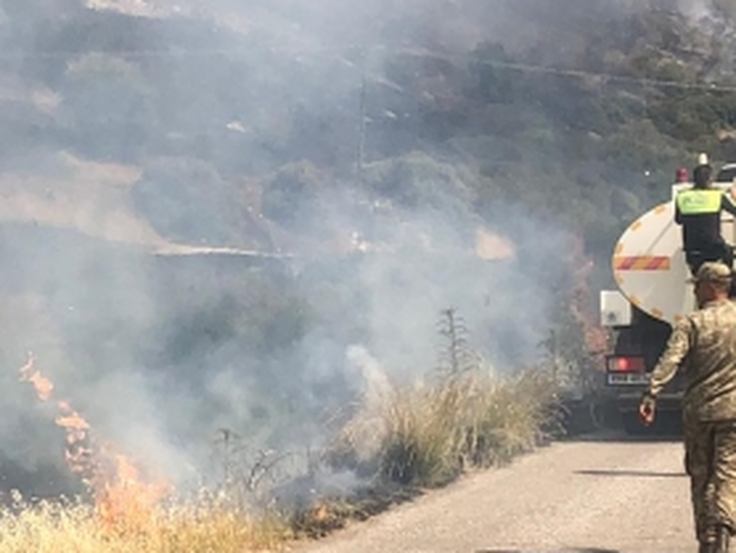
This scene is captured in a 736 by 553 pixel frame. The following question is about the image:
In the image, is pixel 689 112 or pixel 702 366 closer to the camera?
pixel 702 366

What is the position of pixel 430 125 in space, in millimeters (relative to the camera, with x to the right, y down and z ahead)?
(1296, -3171, 37551)

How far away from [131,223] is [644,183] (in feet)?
35.4

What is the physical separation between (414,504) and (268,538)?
6.56 feet

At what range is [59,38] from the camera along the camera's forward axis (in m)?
42.4

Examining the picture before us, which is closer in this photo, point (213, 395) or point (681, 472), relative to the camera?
point (681, 472)

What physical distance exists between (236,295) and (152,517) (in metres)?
17.9

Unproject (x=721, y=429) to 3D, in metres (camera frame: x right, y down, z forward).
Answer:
(1.92, 0.84, 9.82)

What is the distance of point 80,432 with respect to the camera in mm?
27973

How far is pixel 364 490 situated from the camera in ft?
45.0

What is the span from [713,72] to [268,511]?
29298mm

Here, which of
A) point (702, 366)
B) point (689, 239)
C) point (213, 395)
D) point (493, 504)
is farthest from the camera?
point (213, 395)

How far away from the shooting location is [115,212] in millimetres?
36521

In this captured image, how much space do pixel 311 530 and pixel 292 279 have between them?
53.9 ft

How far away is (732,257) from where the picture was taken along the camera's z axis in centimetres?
1677

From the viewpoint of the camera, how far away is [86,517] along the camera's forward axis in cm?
1118

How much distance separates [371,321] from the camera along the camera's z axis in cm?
2437

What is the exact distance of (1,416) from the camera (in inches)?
1146

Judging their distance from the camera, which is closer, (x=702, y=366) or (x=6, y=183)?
(x=702, y=366)

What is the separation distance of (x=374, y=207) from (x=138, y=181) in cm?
679

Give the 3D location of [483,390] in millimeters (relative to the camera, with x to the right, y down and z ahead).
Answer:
(1011, 1006, 15793)

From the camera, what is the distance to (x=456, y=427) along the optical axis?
48.0 ft

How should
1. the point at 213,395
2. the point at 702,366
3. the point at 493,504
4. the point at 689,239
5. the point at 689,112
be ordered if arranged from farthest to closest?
the point at 689,112
the point at 213,395
the point at 689,239
the point at 493,504
the point at 702,366
